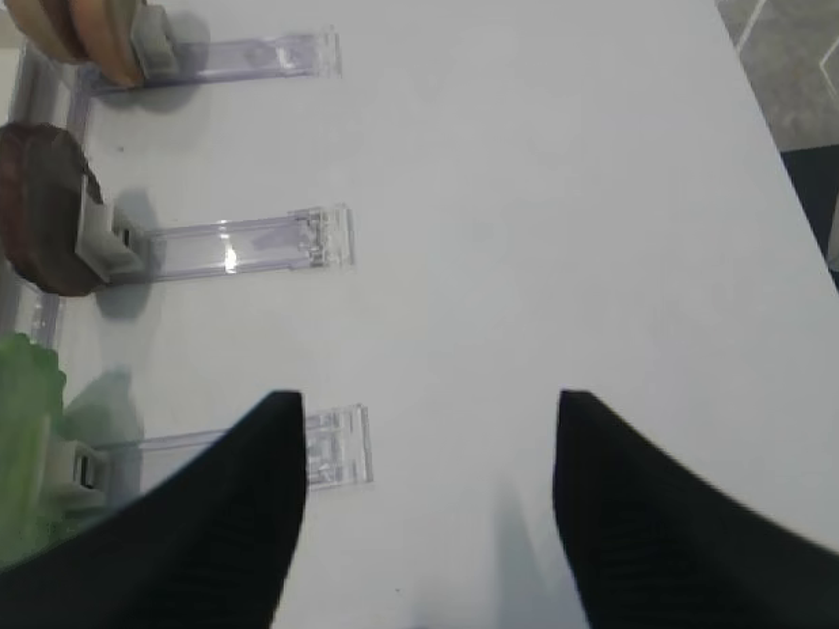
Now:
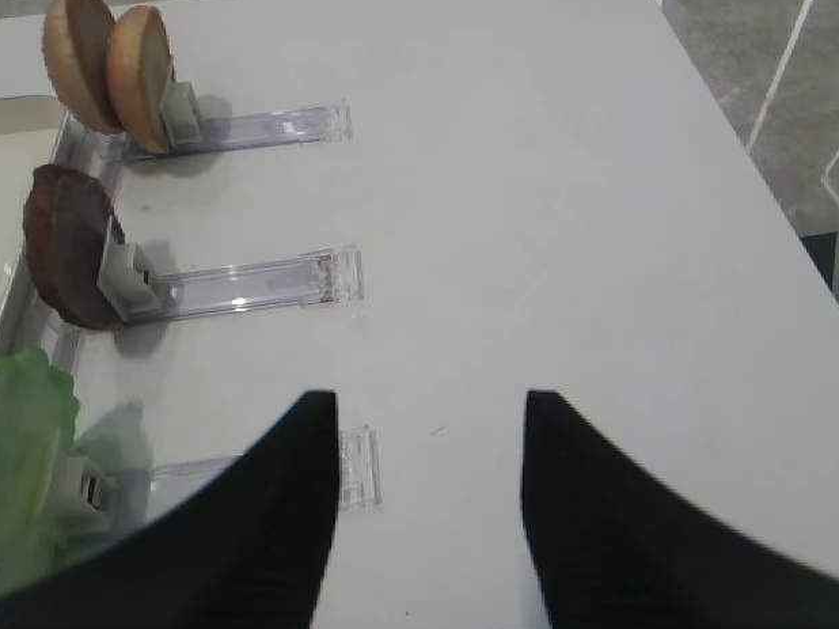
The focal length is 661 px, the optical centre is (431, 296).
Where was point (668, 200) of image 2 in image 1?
[673, 162]
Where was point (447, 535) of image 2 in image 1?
[436, 515]
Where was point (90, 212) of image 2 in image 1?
[61, 168]
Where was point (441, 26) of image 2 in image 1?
out of view
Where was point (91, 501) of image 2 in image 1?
[84, 482]
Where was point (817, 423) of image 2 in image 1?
[799, 410]
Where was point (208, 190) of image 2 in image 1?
[187, 131]
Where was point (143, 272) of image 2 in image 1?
[122, 232]
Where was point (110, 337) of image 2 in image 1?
[92, 298]
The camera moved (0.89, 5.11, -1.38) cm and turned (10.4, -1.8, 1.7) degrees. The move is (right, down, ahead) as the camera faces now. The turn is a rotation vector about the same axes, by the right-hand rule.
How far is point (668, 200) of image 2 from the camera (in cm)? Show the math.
In image 1: (673, 162)
Lens distortion: small
Corrected for the turn = (673, 162) rotated by (-10.4, 1.8, -1.7) degrees = (689, 276)
Shift in y = 276 - 200 = 76 px
Pixels from centre = 276 - 296 = -20 px
Depth = (focal length * move down - pixels from centre * move ahead) / shift = (661 * 5.11 - (-20) * (-1.38)) / 76 = (3377.71 - 27.6) / 76 = 3350.11 / 76 = 44.1 cm
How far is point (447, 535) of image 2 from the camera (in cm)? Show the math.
In image 1: (436, 515)
Lens distortion: small
Corrected for the turn = (436, 515) rotated by (-10.4, 1.8, -1.7) degrees = (467, 658)
Shift in y = 658 - 535 = 123 px
Pixels from centre = 658 - 296 = 362 px
Depth = (focal length * move down - pixels from centre * move ahead) / shift = (661 * 5.11 - 362 * (-1.38)) / 123 = (3377.71 - (-499.56)) / 123 = 3877.27 / 123 = 31.5 cm
